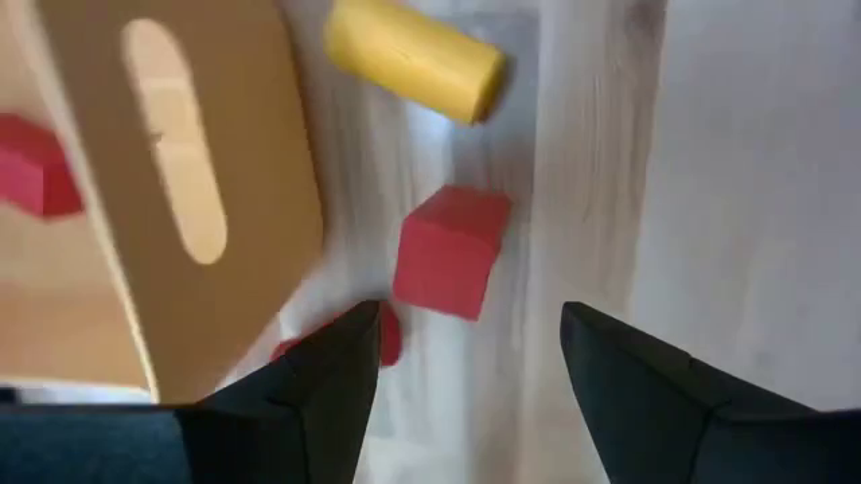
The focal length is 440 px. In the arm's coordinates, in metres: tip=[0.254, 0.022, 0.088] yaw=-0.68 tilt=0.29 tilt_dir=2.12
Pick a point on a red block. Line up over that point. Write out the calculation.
Red block: at (452, 249)
Spot straight below the gripper: (495, 279)
Gap right in the picture ≈ -0.014 m
Gap up in the picture ≈ 0.009 m
Picture right, in the arm's axes = (cos(yaw), sin(yaw)) = (cos(-0.68), sin(-0.68)) = (0.778, -0.629)
Picture up, in the arm's axes = (-sin(yaw), cos(yaw)) = (0.629, 0.778)
Move = gap right · picture right + gap up · picture up = -0.014 · (0.778, -0.629) + 0.009 · (0.629, 0.778) = (-0.005, 0.016) m
Target = tip + move = (0.254, 0.022) + (-0.005, 0.016) = (0.249, 0.038) m
Length of the move = √((-0.005)² + 0.016²) = 0.017 m
Lined up already (within 0.02 m)? 0.017 < 0.02, so yes
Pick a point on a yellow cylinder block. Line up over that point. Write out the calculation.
Yellow cylinder block: at (413, 61)
Spot straight below the gripper: (495, 279)
Gap right in the picture ≈ -0.034 m
Gap up in the picture ≈ 0.070 m
Picture right, in the arm's axes = (cos(yaw), sin(yaw)) = (cos(-0.68), sin(-0.68)) = (0.778, -0.629)
Picture up, in the arm's axes = (-sin(yaw), cos(yaw)) = (0.629, 0.778)
Move = gap right · picture right + gap up · picture up = -0.034 · (0.778, -0.629) + 0.070 · (0.629, 0.778) = (0.018, 0.076) m
Target = tip + move = (0.254, 0.022) + (0.018, 0.076) = (0.272, 0.098) m
Length of the move = √(0.018² + 0.076²) = 0.078 m
Lined up already (within 0.02 m)? 0.078 ≥ 0.02, so no
